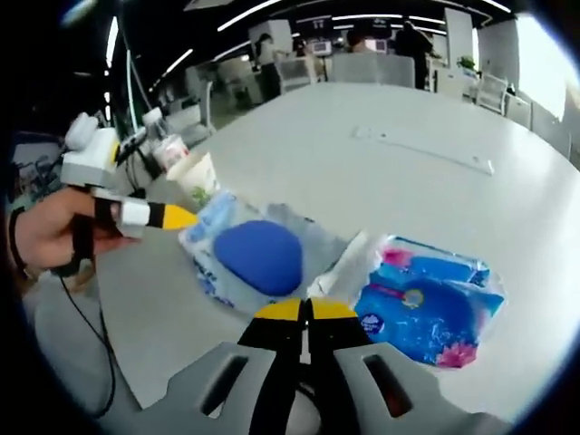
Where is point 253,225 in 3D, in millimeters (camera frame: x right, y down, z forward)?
(-52, 15, 217)

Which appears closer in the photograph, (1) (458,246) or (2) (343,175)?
(1) (458,246)

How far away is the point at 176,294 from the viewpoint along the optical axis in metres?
0.184

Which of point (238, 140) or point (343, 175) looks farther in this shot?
point (238, 140)

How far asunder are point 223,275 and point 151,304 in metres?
0.128

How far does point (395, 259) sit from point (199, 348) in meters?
0.210

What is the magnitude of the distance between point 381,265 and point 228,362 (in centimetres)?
12.5

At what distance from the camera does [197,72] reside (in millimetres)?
3149

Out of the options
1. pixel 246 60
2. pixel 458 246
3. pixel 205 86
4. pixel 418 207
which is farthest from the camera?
pixel 246 60

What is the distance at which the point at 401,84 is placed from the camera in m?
0.671

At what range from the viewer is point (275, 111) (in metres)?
0.571

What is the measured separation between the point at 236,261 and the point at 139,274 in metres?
0.196

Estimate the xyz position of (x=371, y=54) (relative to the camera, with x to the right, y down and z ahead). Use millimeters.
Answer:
(356, -775, 659)

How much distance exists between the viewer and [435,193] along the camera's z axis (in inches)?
8.20

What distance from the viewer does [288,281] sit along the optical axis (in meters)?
0.163

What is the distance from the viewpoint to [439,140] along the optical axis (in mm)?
292

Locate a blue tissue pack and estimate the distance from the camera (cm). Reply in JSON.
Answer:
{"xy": [426, 304], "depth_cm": 11.9}

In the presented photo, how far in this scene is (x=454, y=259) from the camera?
144 mm
